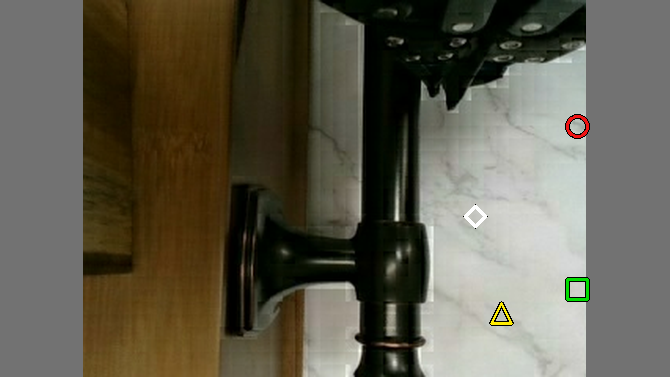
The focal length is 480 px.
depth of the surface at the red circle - 27.3 centimeters.
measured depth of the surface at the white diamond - 27.1 centimeters.
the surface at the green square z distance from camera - 26.4 centimeters.
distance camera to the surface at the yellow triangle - 26.6 centimeters.
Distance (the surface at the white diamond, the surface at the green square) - 6.8 centimeters.
